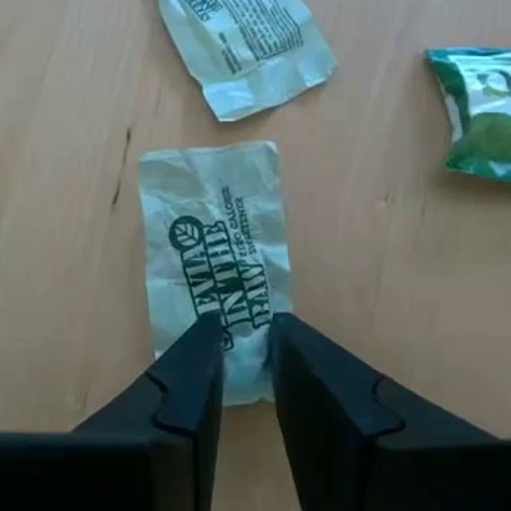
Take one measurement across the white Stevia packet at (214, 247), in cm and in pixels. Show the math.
Real span ≈ 5.4 cm
Edges: (206, 148), (229, 404)
Span in the image = √((229 − 206)² + (404 − 148)²) = 257 px
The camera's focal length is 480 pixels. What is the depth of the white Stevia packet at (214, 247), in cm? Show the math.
Depth = focal length × real span / span in the image = 480 × 5.4 / 257 = 10.1 cm
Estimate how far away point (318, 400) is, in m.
0.07
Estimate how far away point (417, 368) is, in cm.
10.5
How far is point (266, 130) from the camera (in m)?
0.12
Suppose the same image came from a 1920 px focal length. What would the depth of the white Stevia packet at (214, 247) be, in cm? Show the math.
Depth = focal length × real span / span in the image = 1920 × 5.4 / 257 = 40.3 cm
